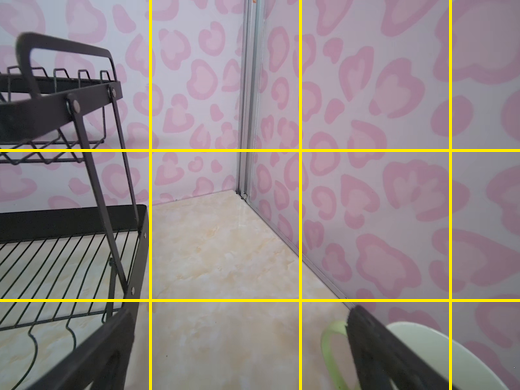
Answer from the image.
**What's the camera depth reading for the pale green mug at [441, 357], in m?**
0.185 m

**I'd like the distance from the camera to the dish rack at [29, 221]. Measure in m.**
0.302 m

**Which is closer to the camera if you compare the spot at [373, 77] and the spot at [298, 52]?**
The spot at [373, 77]

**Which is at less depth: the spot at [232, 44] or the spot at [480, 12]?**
The spot at [480, 12]

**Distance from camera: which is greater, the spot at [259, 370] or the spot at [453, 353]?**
The spot at [259, 370]

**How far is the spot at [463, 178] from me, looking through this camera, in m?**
0.249 m

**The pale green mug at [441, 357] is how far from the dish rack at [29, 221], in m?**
0.516 m

